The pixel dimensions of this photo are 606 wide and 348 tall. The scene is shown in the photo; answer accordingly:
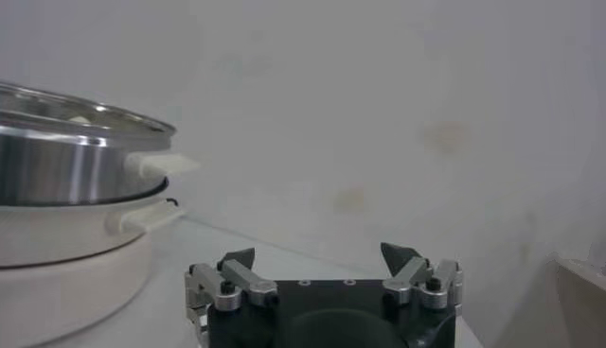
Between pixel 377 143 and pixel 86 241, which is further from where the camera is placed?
pixel 377 143

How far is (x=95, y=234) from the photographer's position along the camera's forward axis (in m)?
0.302

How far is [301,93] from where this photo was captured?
0.633m

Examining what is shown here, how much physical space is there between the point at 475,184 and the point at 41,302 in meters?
0.681

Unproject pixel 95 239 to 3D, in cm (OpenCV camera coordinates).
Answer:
(-20.7, 6.1, 30.5)

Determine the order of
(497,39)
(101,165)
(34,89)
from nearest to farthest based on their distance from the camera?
(101,165) → (34,89) → (497,39)

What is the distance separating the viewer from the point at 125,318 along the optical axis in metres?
0.367

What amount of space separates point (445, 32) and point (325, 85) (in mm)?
245

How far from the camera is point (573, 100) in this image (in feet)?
1.917

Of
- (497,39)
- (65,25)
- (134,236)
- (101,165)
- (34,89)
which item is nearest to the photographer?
(101,165)

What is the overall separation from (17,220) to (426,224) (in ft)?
2.058

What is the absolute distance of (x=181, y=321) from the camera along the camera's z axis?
385mm

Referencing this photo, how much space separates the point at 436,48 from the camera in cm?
59.4

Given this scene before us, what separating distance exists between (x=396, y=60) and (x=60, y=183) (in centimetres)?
56.3

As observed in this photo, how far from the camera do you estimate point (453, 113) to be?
610 millimetres

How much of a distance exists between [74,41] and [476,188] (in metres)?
0.890

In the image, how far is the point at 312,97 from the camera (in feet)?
2.074

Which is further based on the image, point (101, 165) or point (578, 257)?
point (578, 257)

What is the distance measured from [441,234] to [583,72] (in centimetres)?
39.6

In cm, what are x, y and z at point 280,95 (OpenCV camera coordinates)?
(-5.2, -16.8, 63.7)

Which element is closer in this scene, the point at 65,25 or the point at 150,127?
the point at 150,127

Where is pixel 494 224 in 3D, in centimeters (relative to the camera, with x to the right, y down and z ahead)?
(38.3, 9.6, 63.5)

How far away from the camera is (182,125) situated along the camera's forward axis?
66.2 cm
